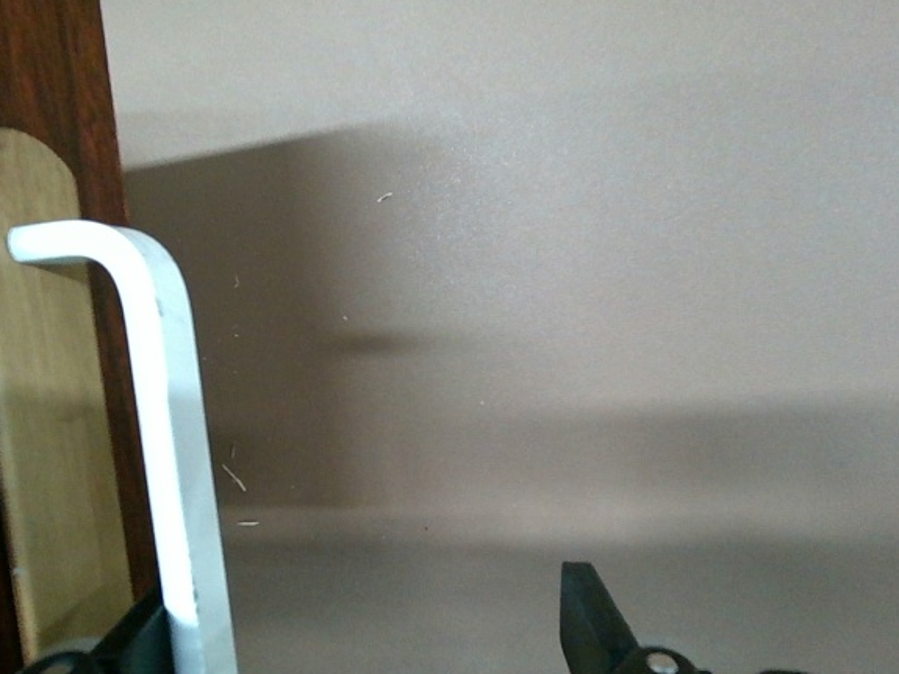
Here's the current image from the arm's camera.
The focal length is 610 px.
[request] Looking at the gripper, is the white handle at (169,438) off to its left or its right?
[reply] Left.
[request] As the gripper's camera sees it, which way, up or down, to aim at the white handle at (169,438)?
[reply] Up.
